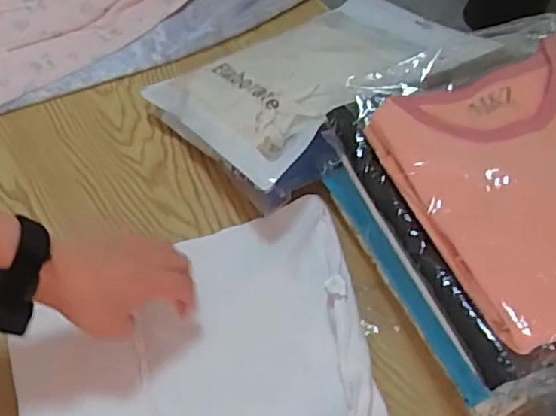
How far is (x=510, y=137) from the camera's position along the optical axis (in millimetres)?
499

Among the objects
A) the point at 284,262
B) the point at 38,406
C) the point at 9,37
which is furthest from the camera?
the point at 9,37

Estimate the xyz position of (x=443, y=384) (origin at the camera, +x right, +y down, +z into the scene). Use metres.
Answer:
(0.140, 0.152, 0.516)

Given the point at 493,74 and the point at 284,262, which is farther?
the point at 284,262

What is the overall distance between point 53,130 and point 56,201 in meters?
0.103

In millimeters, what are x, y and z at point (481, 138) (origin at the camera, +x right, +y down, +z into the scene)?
(167, -58, 502)

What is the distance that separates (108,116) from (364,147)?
33.4 centimetres

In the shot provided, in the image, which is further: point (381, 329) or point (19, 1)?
point (19, 1)

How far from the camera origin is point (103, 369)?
0.535 m

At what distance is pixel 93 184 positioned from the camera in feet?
2.097

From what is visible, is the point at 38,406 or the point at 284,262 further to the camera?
the point at 284,262

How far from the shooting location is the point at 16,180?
2.091 ft

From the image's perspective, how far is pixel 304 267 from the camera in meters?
0.581

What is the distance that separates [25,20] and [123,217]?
1.168ft

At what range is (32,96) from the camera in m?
0.701

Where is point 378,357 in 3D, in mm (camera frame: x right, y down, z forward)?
(90, 136, 541)

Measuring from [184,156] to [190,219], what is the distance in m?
0.082

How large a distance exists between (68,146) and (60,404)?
30.0 cm

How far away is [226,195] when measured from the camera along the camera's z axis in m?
0.624

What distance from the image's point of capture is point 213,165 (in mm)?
636

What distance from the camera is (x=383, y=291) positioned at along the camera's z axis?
1.857 feet

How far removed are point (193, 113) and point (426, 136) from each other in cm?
24.5

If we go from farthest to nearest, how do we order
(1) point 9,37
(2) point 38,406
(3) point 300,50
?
1. (1) point 9,37
2. (3) point 300,50
3. (2) point 38,406
